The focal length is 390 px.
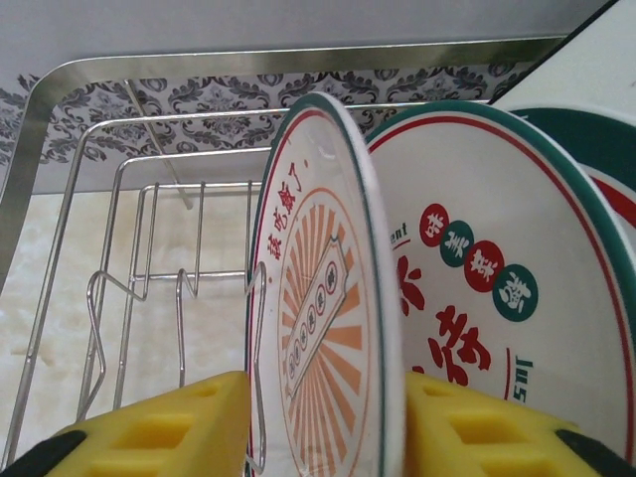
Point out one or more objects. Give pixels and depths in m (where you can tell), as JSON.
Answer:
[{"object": "round white plate", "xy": [323, 288], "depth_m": 0.130}, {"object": "silver wire dish rack", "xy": [119, 297]}]

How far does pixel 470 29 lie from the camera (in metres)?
0.178

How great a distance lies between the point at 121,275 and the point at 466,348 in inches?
8.83

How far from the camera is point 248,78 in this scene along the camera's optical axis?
0.198m

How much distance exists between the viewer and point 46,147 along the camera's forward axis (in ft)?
0.779

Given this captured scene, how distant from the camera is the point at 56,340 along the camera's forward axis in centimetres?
24.5

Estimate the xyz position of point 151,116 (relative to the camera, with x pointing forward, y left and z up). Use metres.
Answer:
(0.214, 0.092, 0.070)

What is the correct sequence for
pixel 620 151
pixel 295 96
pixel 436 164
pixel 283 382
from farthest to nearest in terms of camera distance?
pixel 295 96 > pixel 283 382 > pixel 436 164 > pixel 620 151

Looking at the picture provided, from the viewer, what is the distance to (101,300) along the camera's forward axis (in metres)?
0.252

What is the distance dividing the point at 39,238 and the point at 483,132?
291 millimetres

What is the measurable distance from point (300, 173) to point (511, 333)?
0.284ft

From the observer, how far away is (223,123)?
0.228 meters

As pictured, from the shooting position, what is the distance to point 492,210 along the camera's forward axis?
121 millimetres

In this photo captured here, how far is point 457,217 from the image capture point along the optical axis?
0.446 feet

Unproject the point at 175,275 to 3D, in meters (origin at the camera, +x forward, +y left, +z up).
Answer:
(0.259, 0.095, -0.022)

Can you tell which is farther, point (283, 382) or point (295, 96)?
point (295, 96)

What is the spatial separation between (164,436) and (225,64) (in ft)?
0.552

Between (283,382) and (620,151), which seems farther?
(283,382)
